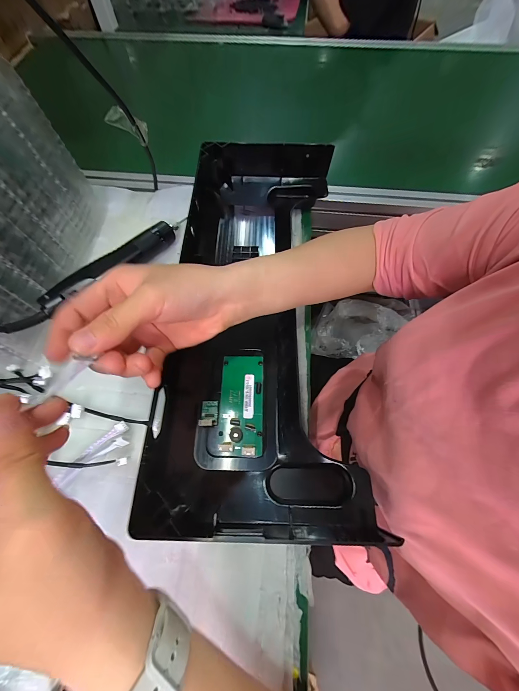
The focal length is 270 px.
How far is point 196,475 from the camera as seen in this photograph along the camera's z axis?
0.267 meters

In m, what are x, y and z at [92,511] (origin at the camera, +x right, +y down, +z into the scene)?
(-0.156, 0.156, 0.250)

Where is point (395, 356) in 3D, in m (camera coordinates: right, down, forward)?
(0.132, 0.011, 0.260)

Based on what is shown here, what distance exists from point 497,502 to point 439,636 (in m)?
0.140

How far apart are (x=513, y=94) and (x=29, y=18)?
150.8 centimetres

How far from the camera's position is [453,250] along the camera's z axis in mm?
228

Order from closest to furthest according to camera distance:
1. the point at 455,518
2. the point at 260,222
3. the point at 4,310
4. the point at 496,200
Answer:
1. the point at 455,518
2. the point at 496,200
3. the point at 4,310
4. the point at 260,222

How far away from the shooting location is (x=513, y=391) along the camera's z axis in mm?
156

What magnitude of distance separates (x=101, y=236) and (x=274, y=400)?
1.246ft

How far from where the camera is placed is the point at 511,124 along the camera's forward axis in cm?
77.0

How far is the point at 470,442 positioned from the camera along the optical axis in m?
0.174

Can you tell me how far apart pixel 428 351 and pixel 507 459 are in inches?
3.55

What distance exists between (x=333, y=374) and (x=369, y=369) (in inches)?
2.42

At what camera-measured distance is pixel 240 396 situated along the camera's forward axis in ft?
0.975

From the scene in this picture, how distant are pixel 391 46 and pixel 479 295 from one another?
1030mm

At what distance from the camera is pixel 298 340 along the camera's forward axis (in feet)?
1.133

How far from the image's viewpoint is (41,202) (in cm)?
34.0

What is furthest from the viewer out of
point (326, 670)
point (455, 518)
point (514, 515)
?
point (326, 670)

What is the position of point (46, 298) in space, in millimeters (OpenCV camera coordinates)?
(-242, -53, 304)

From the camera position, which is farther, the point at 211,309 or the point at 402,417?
the point at 402,417

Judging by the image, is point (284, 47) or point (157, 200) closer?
point (157, 200)

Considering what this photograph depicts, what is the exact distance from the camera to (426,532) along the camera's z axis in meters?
0.185
